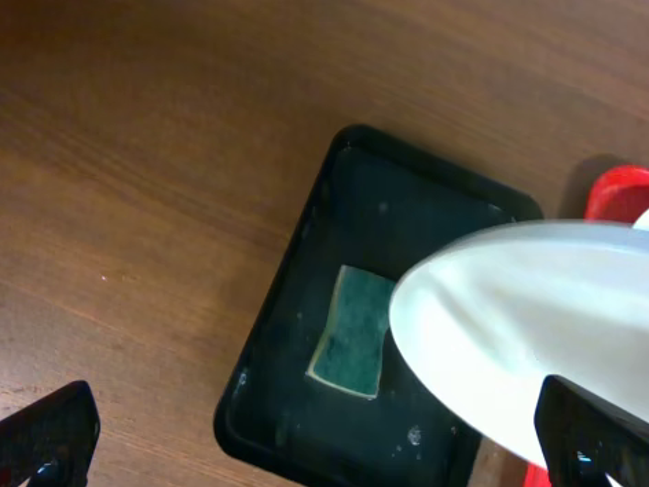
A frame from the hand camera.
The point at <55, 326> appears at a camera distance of 34.5 cm.
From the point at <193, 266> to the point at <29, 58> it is 23.8 cm.
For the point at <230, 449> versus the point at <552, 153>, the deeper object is the point at <552, 153>.
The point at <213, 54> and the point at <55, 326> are 27.1 cm apart.
